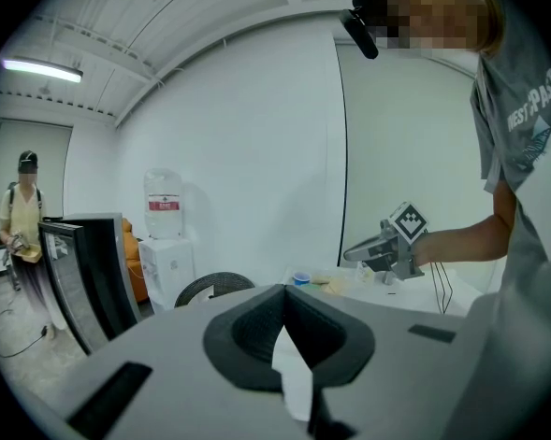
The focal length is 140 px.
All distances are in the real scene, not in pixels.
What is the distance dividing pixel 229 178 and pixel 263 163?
9.14 inches

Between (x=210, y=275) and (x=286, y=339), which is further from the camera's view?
(x=210, y=275)

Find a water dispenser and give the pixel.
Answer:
(162, 228)

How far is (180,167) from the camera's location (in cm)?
97.5

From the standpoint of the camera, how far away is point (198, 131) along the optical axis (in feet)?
2.915

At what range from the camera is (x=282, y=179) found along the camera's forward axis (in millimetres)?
703

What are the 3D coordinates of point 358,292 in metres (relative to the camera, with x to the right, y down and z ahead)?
(0.355, 0.317, 0.511)

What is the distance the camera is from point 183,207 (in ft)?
3.195

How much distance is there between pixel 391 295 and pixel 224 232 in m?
0.948

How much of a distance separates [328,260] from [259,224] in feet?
1.333

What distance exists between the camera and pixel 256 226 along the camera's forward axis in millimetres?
774

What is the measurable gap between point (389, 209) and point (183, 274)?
4.532 feet

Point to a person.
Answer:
(24,228)

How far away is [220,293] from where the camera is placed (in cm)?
83.1

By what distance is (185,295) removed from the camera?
72.4 centimetres

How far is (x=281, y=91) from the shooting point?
659mm

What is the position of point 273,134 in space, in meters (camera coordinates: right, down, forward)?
(-0.014, -0.462, 0.698)

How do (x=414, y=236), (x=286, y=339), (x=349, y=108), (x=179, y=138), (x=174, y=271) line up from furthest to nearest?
(x=179, y=138) → (x=174, y=271) → (x=349, y=108) → (x=286, y=339) → (x=414, y=236)

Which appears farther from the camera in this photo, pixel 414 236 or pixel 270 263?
pixel 270 263
